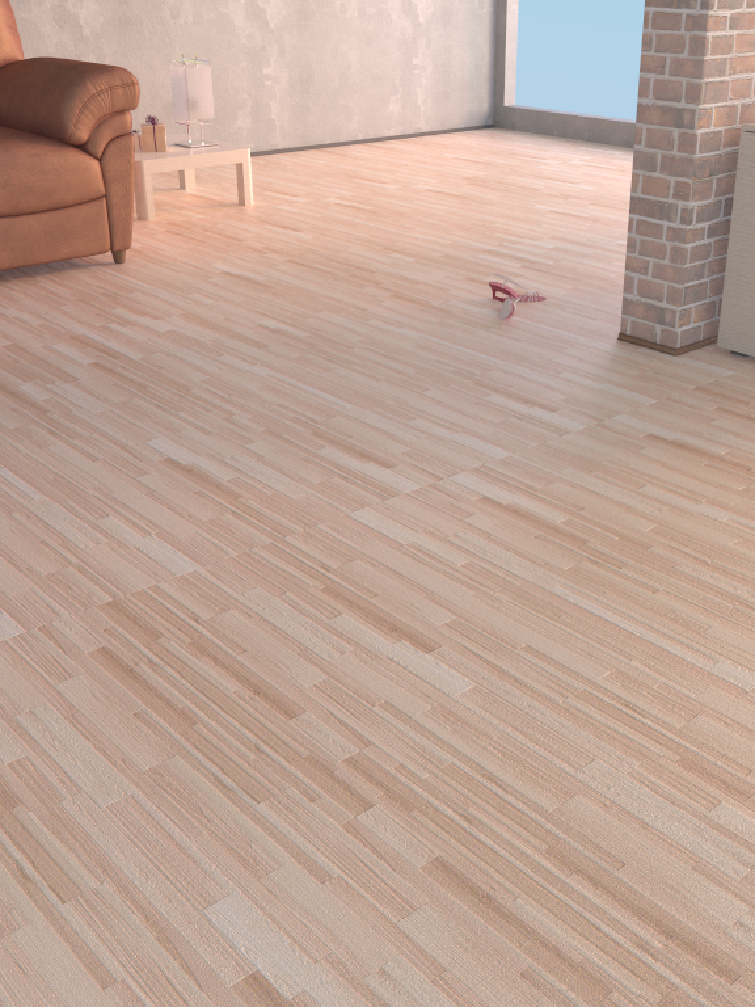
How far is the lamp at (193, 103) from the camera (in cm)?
499.3
